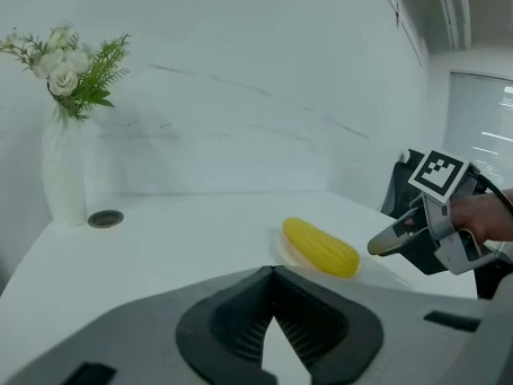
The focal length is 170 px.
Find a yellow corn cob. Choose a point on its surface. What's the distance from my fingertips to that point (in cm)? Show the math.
Where the fingertips would meet: pixel (281, 263), depth ≈ 11.0 cm
Yellow corn cob: pixel (328, 252), depth ≈ 24.3 cm
Forward = object depth − fingertip depth = 24.3 − 11.0 = 13.3 cm
Right of the fingertips ≈ 8.2 cm
Down from the fingertips ≈ 4.9 cm
Straight-line distance = √(forward² + right² + down²) = √(13.3² + 8.2² + 4.9²) = 16.4 cm
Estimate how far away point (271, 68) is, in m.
0.471
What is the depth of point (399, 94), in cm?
103.5
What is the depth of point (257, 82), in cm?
46.4
